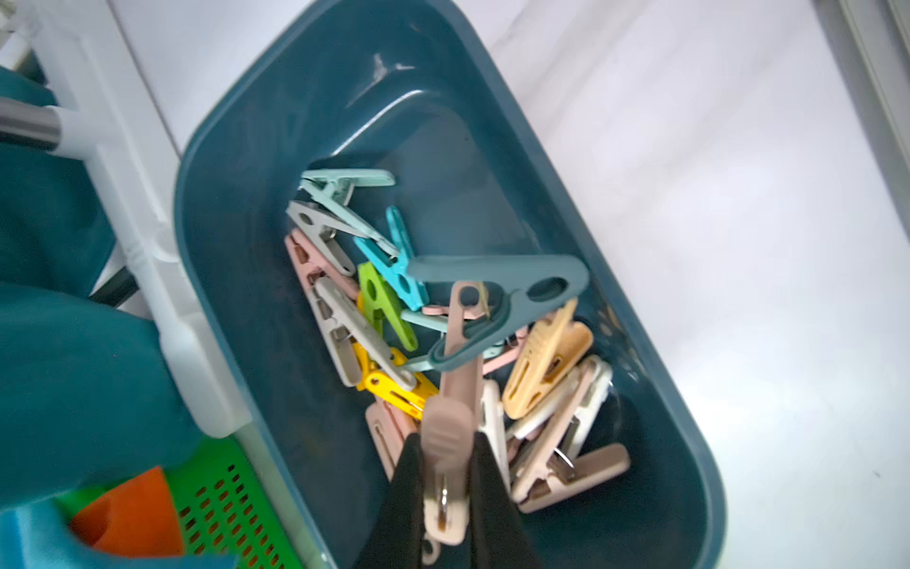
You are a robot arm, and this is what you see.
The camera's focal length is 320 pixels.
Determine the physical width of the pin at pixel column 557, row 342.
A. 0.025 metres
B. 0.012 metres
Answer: A. 0.025 metres
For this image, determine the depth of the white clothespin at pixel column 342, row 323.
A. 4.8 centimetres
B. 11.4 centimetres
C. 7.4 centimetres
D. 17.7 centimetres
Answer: D. 17.7 centimetres
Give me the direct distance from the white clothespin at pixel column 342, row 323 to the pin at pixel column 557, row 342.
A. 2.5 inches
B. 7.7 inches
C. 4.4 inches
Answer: C. 4.4 inches
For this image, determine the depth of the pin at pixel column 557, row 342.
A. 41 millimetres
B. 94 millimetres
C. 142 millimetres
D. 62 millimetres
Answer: C. 142 millimetres
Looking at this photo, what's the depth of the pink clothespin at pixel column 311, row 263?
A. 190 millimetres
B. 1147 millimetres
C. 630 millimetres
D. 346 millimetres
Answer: A. 190 millimetres
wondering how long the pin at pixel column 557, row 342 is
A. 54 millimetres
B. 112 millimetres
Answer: A. 54 millimetres
